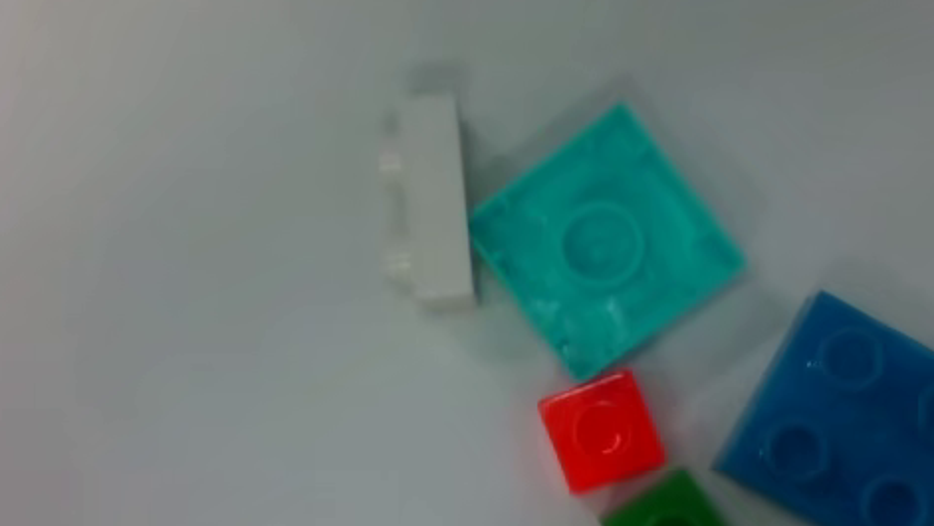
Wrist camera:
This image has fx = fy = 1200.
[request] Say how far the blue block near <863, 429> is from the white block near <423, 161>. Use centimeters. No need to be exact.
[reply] Going straight from the blue block near <863, 429> to the white block near <423, 161> covers 8 cm.
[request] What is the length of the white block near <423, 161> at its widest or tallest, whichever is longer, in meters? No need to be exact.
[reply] Tip to tip, the white block near <423, 161> measures about 0.03 m.
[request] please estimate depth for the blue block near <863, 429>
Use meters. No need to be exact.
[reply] The distance from the camera to the blue block near <863, 429> is 0.18 m.
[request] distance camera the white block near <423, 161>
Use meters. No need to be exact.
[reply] Looking through the camera, the white block near <423, 161> is about 0.19 m away.
